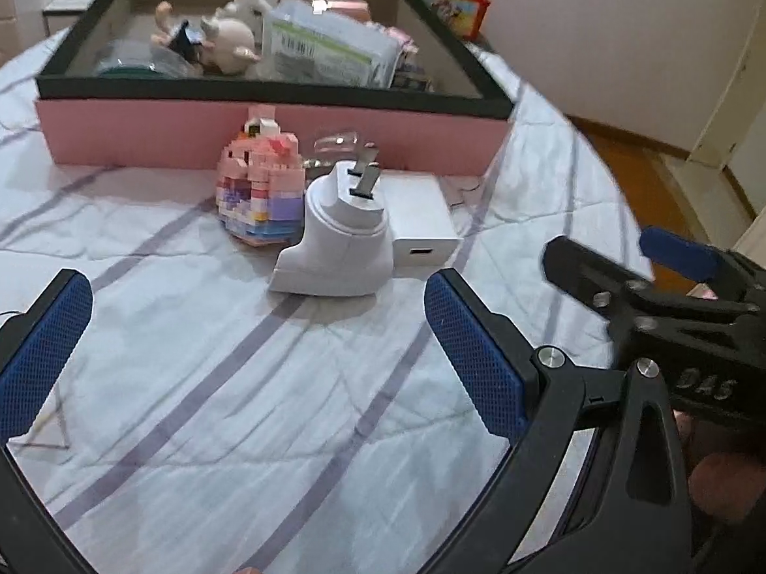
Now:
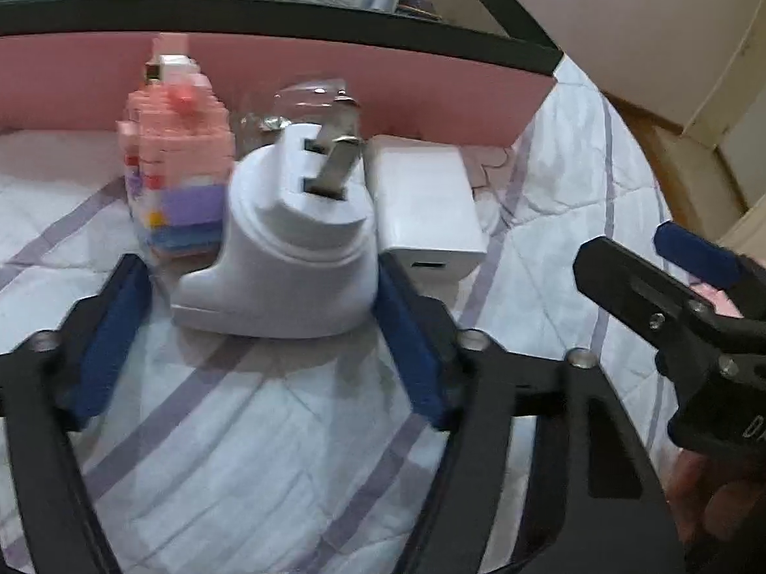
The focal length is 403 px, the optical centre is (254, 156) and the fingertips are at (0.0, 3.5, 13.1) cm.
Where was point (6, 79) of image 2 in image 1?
[121, 130]
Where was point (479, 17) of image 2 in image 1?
[458, 79]
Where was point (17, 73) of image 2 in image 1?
[131, 126]
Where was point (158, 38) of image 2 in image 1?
[254, 107]
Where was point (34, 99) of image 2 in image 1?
[141, 145]
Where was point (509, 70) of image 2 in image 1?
[478, 120]
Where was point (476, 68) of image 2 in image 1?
[452, 120]
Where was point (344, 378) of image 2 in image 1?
[364, 321]
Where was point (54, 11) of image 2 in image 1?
[168, 85]
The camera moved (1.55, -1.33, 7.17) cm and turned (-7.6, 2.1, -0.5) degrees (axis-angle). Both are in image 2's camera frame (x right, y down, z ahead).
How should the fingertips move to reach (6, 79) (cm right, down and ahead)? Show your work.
Match in image 1: (121, 130)
Lens distortion: too large to triangulate
Depth by eye ≈ 12.9 cm
Right of the camera ≈ -9.4 cm
Down from the camera ≈ -2.9 cm
Offset = (right, down, depth) - fingertips = (-9.4, -2.9, 12.9) - (0.0, 3.5, 13.1) = (-9.4, -6.4, -0.2) cm
Would closing now pinch that exact spot? no
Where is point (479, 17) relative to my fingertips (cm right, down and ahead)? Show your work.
Match in image 1: (458, 79)
Lens distortion: too large to triangulate
Depth by eye ≈ 19.4 cm
Right of the camera ≈ 12.8 cm
Down from the camera ≈ -7.9 cm
Offset = (right, down, depth) - fingertips = (12.8, -7.9, 19.4) - (0.0, 3.5, 13.1) = (12.8, -11.4, 6.3) cm
Would closing now pinch that exact spot? no
